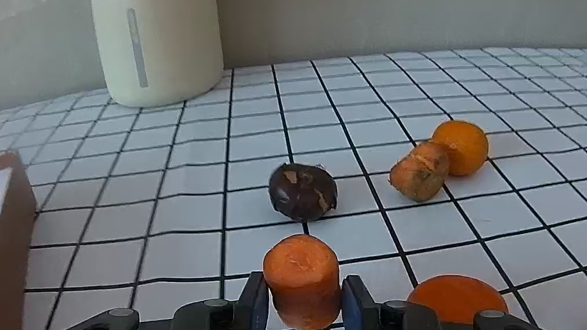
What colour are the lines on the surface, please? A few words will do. Black lines
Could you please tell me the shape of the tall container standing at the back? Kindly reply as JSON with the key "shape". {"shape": "cylindrical"}
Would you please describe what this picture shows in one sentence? A gripper holds an orange chunk above a white surface with a dark grid, with a dark brown round item, a tan lumpy piece, an orange round item and a pale container also in view.
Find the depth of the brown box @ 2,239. roughly 19.0 centimetres
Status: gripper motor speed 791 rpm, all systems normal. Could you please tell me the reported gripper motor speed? The reported gripper motor speed is 791 rpm.
